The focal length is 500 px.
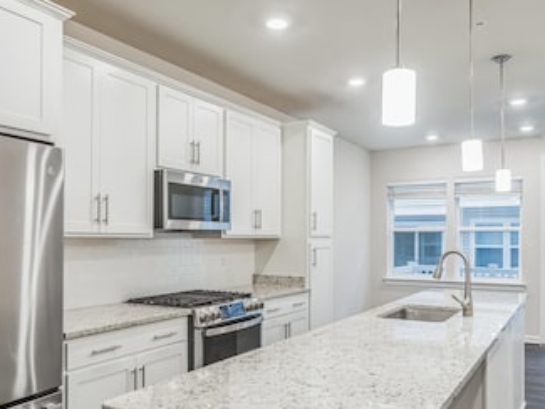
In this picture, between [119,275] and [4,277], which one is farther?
[119,275]

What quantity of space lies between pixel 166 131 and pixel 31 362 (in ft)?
6.06

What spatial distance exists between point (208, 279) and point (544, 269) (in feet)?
14.1

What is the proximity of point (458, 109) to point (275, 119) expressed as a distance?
73.1 inches

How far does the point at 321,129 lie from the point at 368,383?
372 centimetres

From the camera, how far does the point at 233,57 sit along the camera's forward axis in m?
3.72

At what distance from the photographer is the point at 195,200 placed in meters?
3.64

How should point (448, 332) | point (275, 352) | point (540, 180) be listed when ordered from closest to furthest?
point (275, 352), point (448, 332), point (540, 180)

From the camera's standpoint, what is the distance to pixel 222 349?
331 centimetres

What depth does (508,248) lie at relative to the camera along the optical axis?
6.37 meters

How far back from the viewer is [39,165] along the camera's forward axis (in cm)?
219

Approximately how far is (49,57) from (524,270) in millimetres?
5847

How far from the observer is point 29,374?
209 cm

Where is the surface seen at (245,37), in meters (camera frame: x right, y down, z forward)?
(-0.17, -1.08, 3.36)

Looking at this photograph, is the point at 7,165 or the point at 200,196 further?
the point at 200,196

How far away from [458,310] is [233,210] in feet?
6.52

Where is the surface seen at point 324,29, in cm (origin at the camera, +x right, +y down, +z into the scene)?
(33, -109, 321)

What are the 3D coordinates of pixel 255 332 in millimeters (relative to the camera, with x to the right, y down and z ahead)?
(-121, 968, 3652)

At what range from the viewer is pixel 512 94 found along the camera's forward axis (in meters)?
4.52

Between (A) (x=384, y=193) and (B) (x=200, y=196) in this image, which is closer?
(B) (x=200, y=196)

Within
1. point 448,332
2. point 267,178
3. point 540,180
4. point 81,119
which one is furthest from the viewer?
point 540,180

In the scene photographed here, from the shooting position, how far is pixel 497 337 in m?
2.22

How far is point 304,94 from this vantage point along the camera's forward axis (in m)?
4.61
